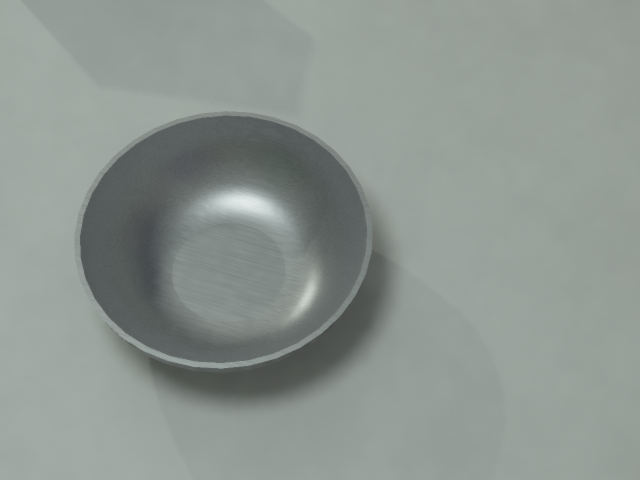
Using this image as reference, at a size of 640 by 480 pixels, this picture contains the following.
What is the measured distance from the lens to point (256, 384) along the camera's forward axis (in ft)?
2.403

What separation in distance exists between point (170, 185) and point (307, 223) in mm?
82

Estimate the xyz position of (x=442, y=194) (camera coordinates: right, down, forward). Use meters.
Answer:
(0.072, -0.027, 0.793)

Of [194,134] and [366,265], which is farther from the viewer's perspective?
[194,134]

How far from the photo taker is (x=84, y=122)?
82.1cm

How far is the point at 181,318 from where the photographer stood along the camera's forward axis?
0.748 meters

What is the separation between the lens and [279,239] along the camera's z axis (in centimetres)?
77.3

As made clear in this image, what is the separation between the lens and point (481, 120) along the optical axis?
820 mm

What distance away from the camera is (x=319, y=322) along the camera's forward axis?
0.726 m

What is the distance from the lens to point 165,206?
2.549ft

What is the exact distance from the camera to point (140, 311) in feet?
2.433

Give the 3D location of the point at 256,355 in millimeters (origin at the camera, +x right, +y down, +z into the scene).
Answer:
(-34, 62, 722)

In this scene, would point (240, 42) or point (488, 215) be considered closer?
point (488, 215)

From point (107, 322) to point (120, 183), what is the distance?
0.313 feet

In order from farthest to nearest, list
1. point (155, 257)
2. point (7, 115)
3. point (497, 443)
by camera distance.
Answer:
1. point (7, 115)
2. point (155, 257)
3. point (497, 443)

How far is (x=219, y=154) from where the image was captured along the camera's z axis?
2.559ft

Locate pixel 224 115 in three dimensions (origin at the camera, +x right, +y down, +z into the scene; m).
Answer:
(-0.054, -0.070, 0.765)

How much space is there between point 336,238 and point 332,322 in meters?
0.073

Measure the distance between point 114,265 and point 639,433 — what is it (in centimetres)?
29.9

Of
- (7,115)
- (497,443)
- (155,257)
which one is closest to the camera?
(497,443)

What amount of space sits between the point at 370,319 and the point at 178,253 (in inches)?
4.56

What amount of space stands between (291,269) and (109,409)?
0.419ft
